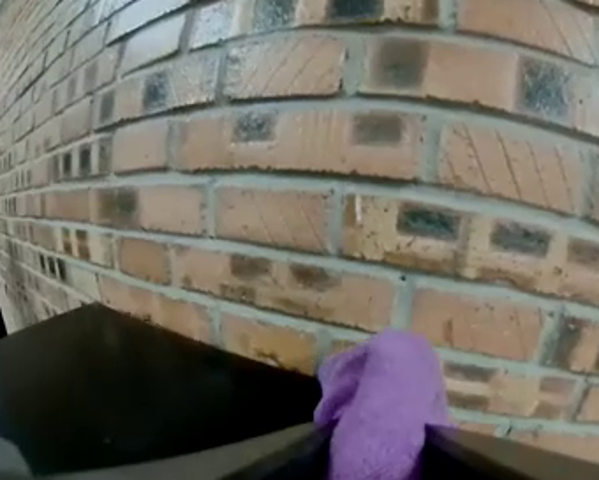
1. what is the distance from camera to point (185,348) minus the distance to point (525,152)
I need it in centimetres. No need to be exact.
12 centimetres
2. Point (351,327) — depth, in centimetres? No need to be exact.
21 centimetres
3. Camera distance of point (557,97), in centimetres? No need to be exact.
12 centimetres
4. If you measured straight from point (557,97) to point (559,415) with a ruler, what would you get, in centimetres? No need to be exact.
27 centimetres
5. In this picture, how far from the camera is point (354,205), in centimetres? No need to be exact.
20 centimetres
6. camera to point (559,415) distance pls
I need it in centimetres. No need to be exact.
13 centimetres
